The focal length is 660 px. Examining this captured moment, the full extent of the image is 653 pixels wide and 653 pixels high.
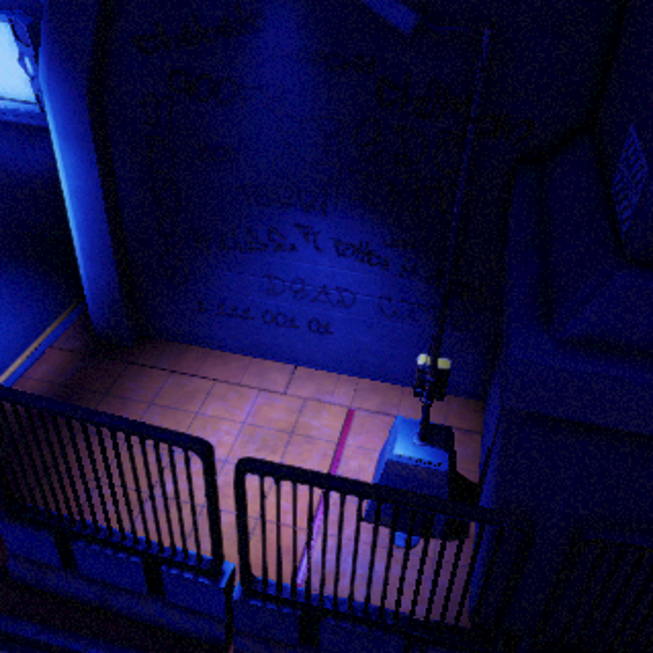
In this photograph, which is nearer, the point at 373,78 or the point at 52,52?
the point at 373,78

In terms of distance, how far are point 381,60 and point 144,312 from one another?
559cm

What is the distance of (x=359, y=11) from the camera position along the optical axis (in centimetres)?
689

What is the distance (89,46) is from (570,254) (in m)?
6.00

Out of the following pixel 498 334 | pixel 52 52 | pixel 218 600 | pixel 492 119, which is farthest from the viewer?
pixel 498 334

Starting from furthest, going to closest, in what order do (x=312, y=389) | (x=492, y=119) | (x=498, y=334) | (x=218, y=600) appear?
1. (x=312, y=389)
2. (x=498, y=334)
3. (x=492, y=119)
4. (x=218, y=600)

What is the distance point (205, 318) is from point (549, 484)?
20.1 ft

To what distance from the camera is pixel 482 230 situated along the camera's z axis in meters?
8.14

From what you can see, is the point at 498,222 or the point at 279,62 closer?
the point at 279,62

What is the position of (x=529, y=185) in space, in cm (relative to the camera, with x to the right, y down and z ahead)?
(220, -155, 684)

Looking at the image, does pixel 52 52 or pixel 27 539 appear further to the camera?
pixel 52 52

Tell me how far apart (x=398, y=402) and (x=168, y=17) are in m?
6.05

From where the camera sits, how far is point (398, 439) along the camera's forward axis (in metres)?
7.92

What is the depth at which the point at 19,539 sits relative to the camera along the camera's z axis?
7.17 metres

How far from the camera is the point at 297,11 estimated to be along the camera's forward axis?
7065 mm

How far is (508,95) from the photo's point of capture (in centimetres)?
703

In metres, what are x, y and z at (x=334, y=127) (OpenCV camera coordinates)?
(0.11, -2.45, 7.81)

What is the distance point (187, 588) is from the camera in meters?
6.74

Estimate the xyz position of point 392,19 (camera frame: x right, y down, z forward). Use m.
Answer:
(0.52, -2.44, 4.95)

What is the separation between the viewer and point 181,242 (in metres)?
9.50

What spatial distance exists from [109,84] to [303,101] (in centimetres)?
257

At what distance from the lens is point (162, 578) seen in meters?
6.76

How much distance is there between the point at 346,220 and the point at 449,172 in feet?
4.99
